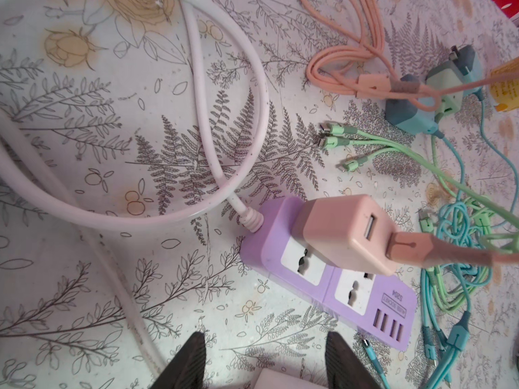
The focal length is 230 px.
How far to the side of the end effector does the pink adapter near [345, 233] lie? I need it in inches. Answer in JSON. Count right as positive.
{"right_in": 1.5}
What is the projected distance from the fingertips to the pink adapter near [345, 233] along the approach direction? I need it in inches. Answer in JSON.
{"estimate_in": 1.1}
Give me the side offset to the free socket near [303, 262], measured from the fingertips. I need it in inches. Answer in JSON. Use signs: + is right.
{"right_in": 1.0}
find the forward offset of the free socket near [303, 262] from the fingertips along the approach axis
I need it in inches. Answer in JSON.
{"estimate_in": 2.4}
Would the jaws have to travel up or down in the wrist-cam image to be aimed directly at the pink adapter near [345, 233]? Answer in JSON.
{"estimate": "up"}
